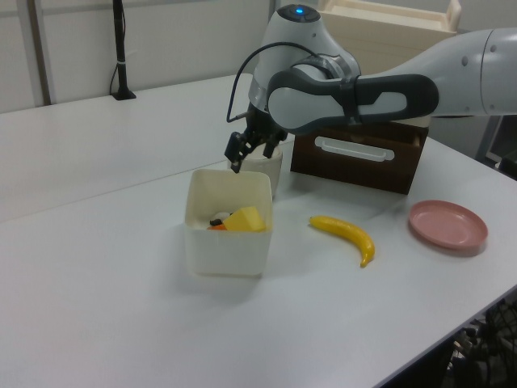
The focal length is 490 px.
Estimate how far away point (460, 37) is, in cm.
63.8
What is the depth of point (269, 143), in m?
1.034
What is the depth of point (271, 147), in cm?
103.6
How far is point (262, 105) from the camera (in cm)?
87.1
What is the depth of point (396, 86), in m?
0.639
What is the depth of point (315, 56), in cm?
76.9
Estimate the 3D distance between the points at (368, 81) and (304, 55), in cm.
16.8
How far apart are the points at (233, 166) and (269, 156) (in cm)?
10.0
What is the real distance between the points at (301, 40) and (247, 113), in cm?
19.8
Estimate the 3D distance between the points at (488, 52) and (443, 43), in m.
0.066
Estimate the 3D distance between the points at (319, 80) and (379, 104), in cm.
9.8
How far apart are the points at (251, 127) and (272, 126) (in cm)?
4.1
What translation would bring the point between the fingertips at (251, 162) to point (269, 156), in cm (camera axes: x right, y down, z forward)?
3.8, -1.3, 1.8
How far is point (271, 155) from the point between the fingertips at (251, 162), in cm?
4.6
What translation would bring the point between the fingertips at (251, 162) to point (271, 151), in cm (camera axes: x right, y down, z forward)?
4.1, -2.3, 0.7
